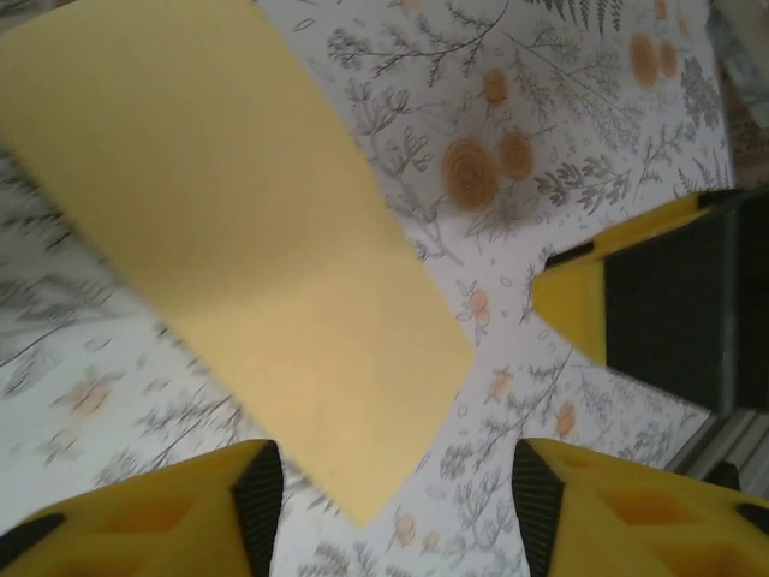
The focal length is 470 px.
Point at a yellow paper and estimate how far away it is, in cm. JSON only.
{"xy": [166, 119], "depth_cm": 16.2}
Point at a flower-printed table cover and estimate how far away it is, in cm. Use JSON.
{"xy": [519, 125], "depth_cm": 26.9}
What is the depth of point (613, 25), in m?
0.329
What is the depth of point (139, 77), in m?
0.158
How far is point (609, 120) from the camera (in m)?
0.325
